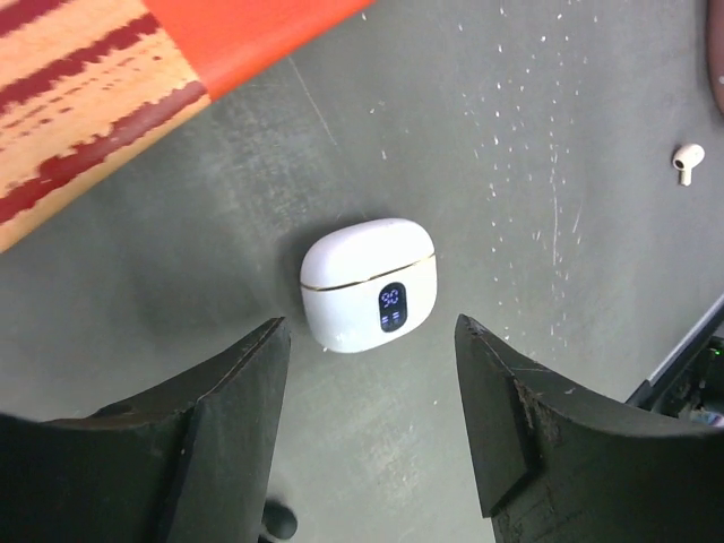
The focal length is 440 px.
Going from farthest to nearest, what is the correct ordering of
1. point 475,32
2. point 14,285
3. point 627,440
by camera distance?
1. point 475,32
2. point 14,285
3. point 627,440

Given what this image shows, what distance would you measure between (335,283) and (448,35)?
11.2cm

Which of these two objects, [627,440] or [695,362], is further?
[695,362]

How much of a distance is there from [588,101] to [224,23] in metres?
0.20

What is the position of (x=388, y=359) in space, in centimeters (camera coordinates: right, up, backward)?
(0.9, -3.8, -19.3)

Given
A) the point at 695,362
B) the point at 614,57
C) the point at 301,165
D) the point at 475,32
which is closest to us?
the point at 301,165

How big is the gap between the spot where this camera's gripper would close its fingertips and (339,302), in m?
0.01

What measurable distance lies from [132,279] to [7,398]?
0.04 metres

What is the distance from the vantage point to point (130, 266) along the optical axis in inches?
5.06

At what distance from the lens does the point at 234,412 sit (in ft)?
0.31

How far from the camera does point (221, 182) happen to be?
0.14 metres

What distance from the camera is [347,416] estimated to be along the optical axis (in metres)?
0.19

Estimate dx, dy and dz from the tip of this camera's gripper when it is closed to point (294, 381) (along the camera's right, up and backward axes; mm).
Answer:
(-29, -23, -19)

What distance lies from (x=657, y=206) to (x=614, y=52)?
0.12 metres

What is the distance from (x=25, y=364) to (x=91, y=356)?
0.01m

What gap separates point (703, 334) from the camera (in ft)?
1.29

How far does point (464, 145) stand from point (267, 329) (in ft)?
0.39

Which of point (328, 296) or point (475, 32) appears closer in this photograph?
point (328, 296)

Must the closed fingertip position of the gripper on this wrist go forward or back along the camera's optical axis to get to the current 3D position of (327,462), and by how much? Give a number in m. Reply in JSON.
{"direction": "forward", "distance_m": 0.036}

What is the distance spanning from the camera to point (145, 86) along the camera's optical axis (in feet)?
0.36

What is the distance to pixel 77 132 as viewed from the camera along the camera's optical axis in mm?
104

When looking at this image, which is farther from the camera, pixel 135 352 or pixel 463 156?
pixel 463 156

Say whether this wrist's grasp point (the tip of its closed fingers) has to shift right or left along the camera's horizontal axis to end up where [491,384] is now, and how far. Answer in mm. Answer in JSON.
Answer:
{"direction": "right", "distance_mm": 28}

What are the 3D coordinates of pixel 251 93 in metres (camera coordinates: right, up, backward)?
(-0.036, 0.056, -0.138)

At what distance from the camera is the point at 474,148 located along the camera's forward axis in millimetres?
196

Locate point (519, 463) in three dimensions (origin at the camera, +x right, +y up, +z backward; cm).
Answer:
(2.9, -3.6, -8.3)

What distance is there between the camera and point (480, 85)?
0.19 m
